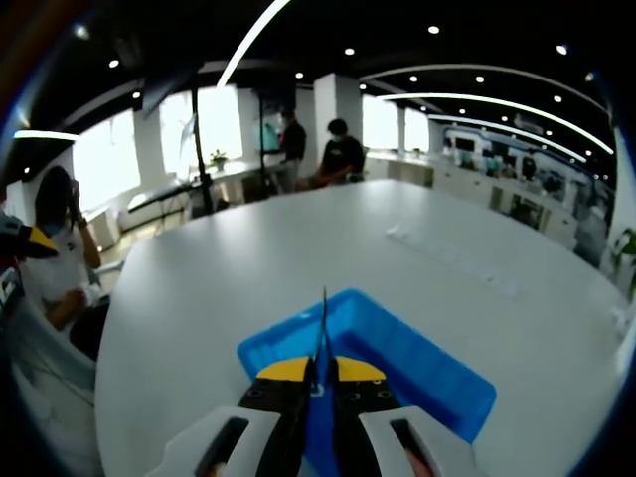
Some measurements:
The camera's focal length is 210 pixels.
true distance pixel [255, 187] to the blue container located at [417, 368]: 2713 mm
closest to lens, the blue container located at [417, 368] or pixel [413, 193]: The blue container located at [417, 368]
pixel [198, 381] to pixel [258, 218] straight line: 464 mm
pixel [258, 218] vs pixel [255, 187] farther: Pixel [255, 187]
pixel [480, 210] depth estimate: 621 mm
